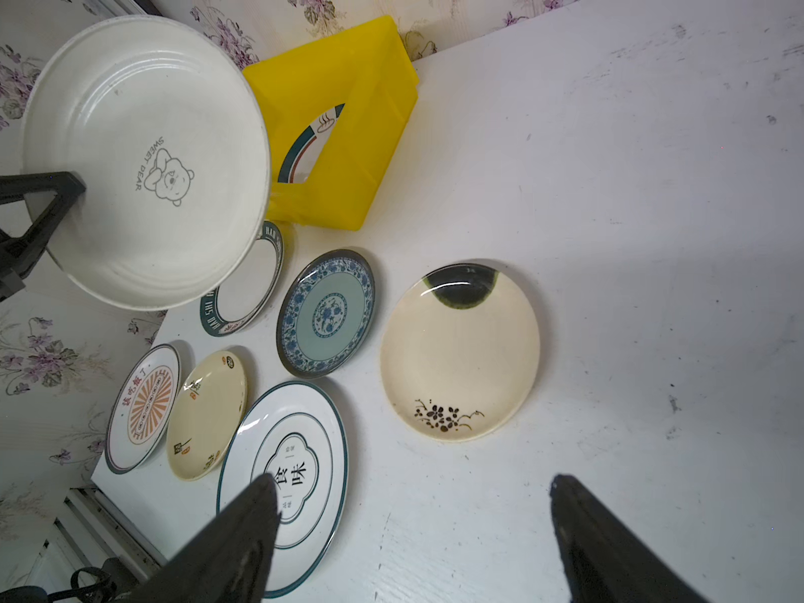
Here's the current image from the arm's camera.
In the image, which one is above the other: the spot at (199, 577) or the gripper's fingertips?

the gripper's fingertips

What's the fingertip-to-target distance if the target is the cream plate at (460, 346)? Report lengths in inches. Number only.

8.8

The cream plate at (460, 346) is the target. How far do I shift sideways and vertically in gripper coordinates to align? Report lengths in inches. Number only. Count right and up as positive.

(+1.9, -3.6)

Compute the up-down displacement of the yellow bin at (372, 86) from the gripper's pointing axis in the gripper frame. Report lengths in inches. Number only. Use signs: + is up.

+4.6

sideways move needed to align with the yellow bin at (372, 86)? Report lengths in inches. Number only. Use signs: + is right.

-1.6

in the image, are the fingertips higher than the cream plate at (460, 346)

no

